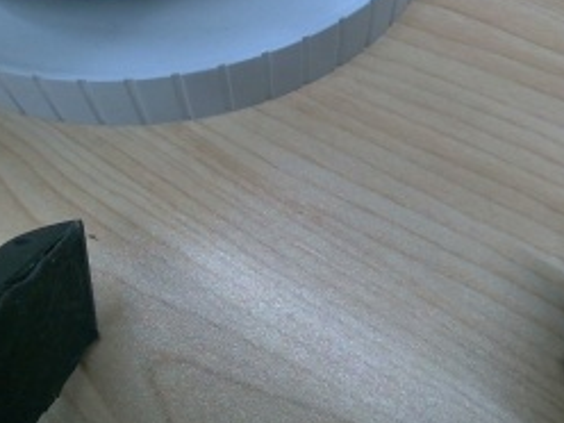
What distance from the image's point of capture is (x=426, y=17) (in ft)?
0.434

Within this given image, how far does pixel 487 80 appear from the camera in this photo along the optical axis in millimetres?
122

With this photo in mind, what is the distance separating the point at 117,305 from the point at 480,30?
11.3 cm

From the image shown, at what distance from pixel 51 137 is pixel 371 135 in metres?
0.076

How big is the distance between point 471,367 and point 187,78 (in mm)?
82

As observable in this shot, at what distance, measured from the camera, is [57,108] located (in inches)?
4.52

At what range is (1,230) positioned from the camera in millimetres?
107

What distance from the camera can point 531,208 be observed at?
10.6 centimetres

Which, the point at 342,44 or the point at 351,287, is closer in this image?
the point at 351,287

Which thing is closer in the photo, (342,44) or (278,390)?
(278,390)

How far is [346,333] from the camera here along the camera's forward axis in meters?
0.095

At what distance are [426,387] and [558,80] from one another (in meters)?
0.084

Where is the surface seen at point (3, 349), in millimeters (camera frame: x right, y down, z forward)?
(-34, 17, 61)

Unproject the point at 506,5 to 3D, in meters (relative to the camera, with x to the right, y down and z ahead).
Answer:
(0.062, -0.057, 0.134)

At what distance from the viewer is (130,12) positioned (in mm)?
118

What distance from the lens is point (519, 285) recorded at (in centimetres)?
9.9

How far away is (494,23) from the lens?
5.16 inches

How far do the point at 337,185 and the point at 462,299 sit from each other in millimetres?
35

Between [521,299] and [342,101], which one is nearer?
[521,299]

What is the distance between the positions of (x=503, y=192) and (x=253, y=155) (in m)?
0.056

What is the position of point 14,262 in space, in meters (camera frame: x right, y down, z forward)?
(-0.036, 0.007, 0.067)
